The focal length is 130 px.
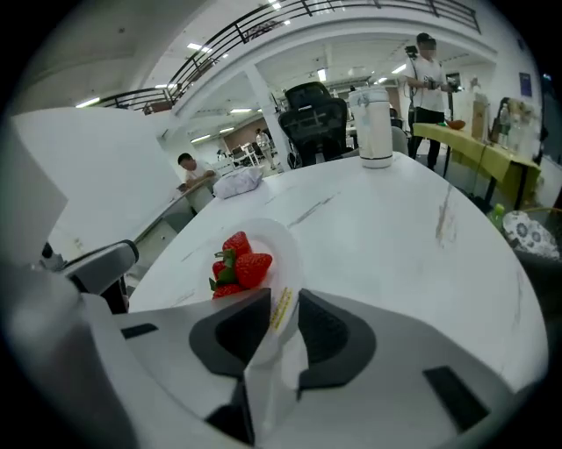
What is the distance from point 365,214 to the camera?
178 mm

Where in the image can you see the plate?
(283,249)

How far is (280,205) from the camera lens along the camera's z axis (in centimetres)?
28.4

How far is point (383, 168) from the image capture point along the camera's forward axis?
0.866ft

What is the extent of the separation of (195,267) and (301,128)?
1090 mm

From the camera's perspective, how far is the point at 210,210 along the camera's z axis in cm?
43.4

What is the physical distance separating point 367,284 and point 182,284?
276mm

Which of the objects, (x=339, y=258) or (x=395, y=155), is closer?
(x=339, y=258)

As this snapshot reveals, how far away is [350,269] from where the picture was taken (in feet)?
0.416

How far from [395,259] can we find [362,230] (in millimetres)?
57

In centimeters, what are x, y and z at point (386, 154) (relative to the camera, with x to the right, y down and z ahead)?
(24.2, -16.5, 24.2)

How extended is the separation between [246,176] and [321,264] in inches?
14.27

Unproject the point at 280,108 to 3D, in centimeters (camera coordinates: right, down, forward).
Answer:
(-5.6, -245.2, 225.2)

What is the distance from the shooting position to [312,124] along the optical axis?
2.694 ft

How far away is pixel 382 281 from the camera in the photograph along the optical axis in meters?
0.103

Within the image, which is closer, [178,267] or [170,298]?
[170,298]

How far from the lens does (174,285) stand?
19.4 cm

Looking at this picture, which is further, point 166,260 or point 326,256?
point 166,260
